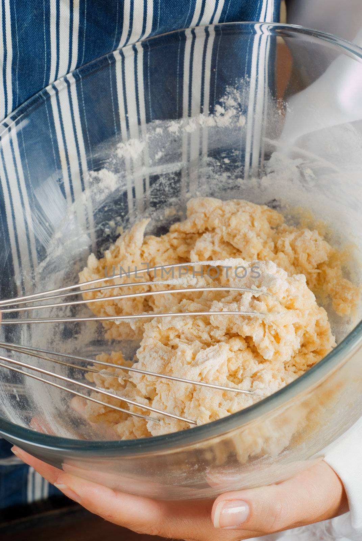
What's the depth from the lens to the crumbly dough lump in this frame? 336mm or so.
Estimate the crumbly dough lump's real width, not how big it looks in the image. I'd say 145mm.
